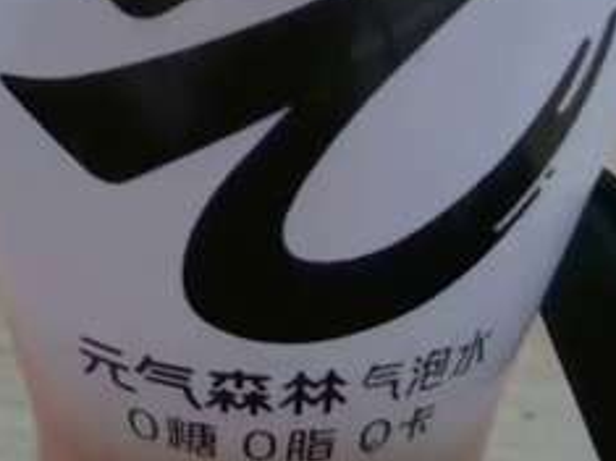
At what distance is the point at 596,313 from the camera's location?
0.105m

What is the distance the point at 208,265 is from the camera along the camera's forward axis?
6.8cm

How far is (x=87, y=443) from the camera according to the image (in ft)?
0.276

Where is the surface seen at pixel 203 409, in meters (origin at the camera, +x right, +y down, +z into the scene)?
(-0.010, 0.016, 0.078)

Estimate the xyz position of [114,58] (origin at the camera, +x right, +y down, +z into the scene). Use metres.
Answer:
(-0.013, -0.012, 0.057)

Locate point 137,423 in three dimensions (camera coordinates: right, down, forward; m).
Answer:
(-0.016, 0.018, 0.080)

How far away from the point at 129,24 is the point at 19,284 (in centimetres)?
2.9

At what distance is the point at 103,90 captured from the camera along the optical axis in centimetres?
5.9

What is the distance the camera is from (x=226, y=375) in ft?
0.247

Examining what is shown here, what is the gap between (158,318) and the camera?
7.1cm

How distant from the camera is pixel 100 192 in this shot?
64 mm

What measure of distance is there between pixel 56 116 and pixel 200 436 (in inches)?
1.39

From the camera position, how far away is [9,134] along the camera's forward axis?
62mm

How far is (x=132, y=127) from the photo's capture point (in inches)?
2.37

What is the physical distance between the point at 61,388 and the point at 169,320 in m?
0.017
